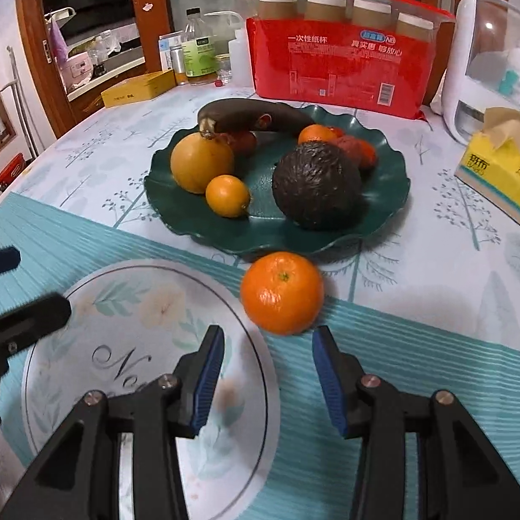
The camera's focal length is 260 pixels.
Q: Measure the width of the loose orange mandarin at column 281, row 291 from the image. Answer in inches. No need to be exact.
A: around 2 in
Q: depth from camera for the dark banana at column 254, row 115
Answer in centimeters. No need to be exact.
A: around 22 cm
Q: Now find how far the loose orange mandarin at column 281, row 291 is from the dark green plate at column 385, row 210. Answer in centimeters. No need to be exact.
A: around 11 cm
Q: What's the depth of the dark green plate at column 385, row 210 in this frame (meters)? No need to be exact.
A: around 0.17 m
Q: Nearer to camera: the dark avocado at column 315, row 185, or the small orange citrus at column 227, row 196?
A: the dark avocado
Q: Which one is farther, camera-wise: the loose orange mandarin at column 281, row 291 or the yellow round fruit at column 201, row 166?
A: the yellow round fruit
